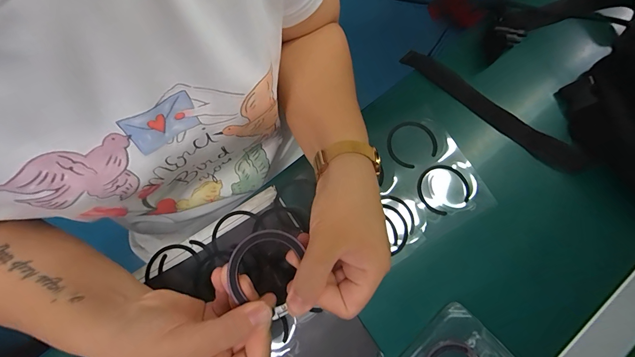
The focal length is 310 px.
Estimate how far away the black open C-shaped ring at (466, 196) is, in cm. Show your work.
Opposite edges: (416, 189), (472, 189)
Real span ≈ 5.9 cm
Apparent span = 472 − 416 = 56 px
Depth = focal length × real span / apparent span = 310 × 5.9 / 56 = 32.7 cm
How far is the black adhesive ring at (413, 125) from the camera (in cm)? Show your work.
Opposite edges: (386, 145), (438, 145)
Real span ≈ 5.6 cm
Apparent span = 438 − 386 = 52 px
Depth = focal length × real span / apparent span = 310 × 5.6 / 52 = 33.4 cm
